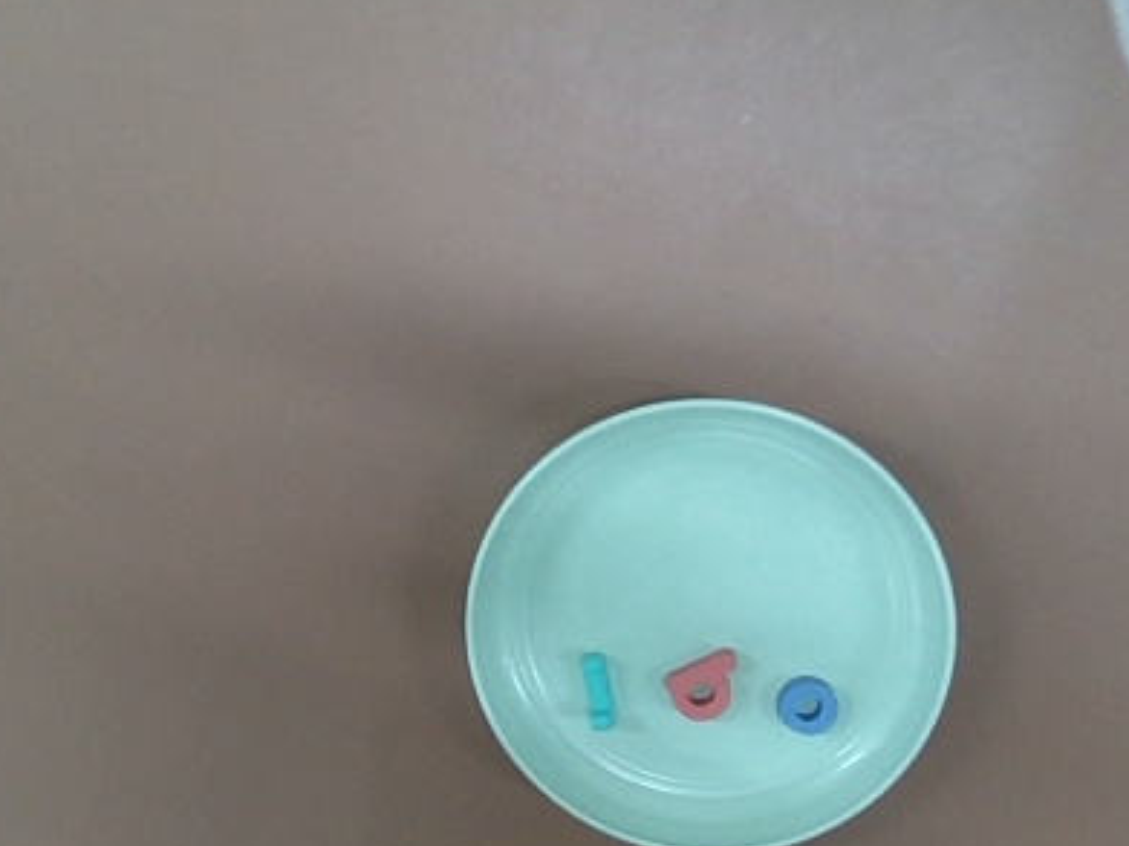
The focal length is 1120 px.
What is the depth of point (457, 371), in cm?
46.6
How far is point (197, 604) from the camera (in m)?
0.507
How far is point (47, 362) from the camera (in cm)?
48.6
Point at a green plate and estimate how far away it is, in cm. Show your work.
Position in the image: (679, 535)
Edges: (466, 626), (954, 626)
Size in pixels = 954 - 466 = 488 px
Physical size: about 19.8 cm
Depth = focal length * physical size / size in pixels = 1120 * 19.8 / 488 = 45.4 cm
